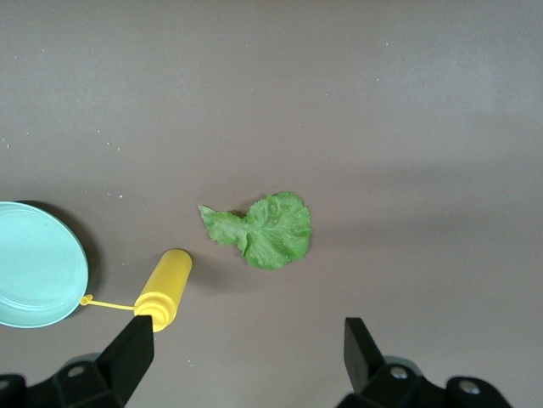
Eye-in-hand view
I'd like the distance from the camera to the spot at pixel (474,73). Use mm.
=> approx. 450 mm
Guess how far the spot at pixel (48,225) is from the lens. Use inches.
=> approx. 18.8 in
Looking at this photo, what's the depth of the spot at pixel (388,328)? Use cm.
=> approx. 54.7 cm
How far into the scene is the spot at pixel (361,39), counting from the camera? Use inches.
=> approx. 17.1 in
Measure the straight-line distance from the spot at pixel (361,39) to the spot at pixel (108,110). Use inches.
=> approx. 14.0 in
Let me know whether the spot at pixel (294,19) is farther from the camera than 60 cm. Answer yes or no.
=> no
